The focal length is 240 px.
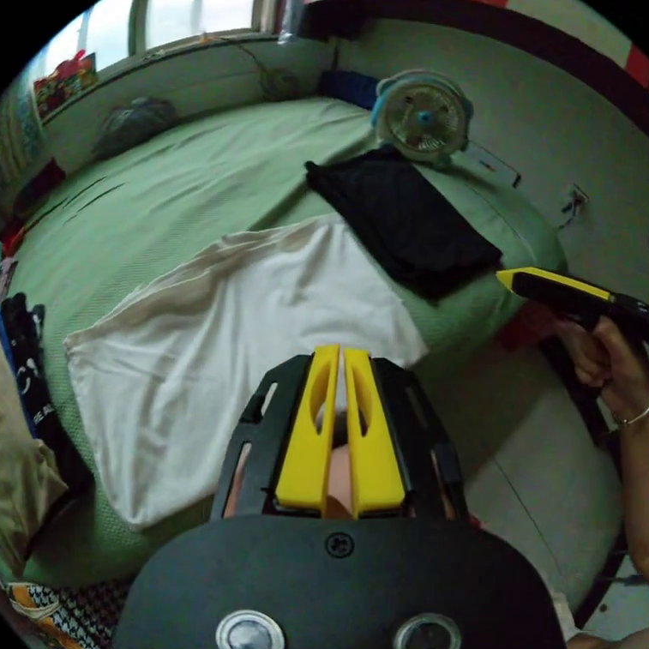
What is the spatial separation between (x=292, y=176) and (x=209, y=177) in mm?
244

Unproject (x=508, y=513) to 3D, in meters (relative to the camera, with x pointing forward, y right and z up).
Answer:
(0.661, 0.851, -0.841)

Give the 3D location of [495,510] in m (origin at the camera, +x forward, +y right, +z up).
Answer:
(0.679, 0.764, -0.808)

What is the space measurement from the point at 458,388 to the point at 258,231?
1008 millimetres

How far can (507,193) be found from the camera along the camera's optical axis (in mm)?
750

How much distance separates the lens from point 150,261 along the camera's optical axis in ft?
1.414

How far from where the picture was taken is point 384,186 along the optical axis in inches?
22.07

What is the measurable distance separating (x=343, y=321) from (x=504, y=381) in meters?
1.106

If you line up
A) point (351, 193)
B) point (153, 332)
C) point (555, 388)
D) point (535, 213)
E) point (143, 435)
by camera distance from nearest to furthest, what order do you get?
point (143, 435)
point (153, 332)
point (351, 193)
point (535, 213)
point (555, 388)

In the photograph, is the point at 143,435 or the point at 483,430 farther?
the point at 483,430

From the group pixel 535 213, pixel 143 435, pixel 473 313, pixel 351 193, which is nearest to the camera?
pixel 143 435

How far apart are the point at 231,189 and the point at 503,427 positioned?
1.406 metres

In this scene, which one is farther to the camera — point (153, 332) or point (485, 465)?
point (485, 465)

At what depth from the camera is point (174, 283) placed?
380 mm

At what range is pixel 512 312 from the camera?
50.4 centimetres

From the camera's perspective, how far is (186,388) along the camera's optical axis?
1.042 feet

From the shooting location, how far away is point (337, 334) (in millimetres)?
368

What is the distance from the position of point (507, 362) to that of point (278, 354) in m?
1.260

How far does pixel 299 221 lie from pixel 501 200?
0.778 metres

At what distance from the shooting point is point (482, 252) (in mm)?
487

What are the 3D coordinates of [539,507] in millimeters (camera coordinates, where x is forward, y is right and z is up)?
(648, 1090, -884)

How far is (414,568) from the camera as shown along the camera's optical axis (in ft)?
0.107
